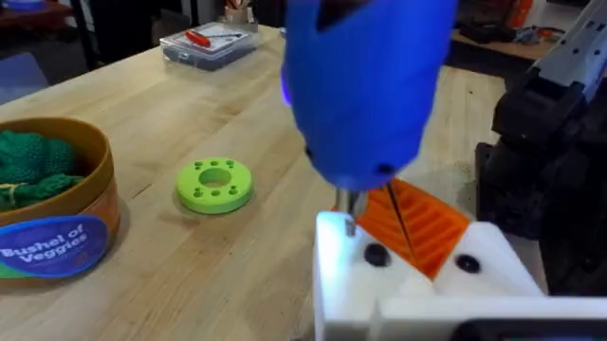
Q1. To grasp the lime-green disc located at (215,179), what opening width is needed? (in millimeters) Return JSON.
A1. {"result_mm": 84}

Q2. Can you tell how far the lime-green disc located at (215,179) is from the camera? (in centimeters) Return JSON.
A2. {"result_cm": 42.6}

